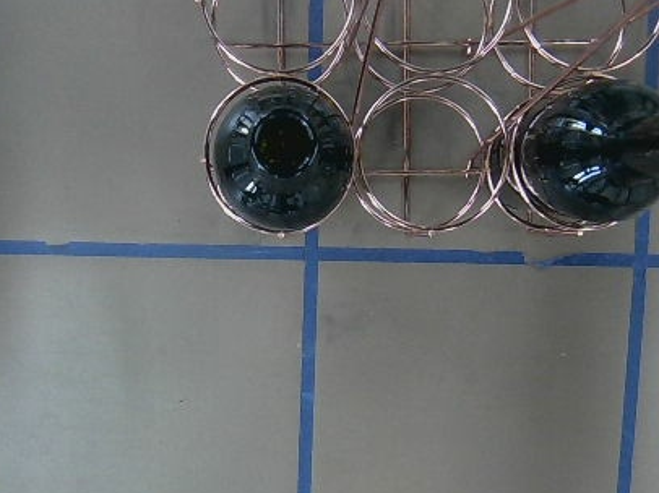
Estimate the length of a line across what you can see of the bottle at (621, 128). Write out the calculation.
Actual size ≈ 6.4 cm
Endpoints: (603, 82), (652, 202)
Apparent size = √((652 − 603)² + (202 − 82)²) = 130 px
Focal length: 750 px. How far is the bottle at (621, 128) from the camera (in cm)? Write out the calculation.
Distance from the camera = focal length × actual size / apparent size = 750 × 6.4 / 130 = 36.9 cm
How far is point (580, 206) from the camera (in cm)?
37.9
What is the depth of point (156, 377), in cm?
54.6
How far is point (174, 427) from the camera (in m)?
0.550
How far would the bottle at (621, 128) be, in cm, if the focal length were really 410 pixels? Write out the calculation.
Distance from the camera = focal length × actual size / apparent size = 410 × 6.4 / 130 = 20.2 cm
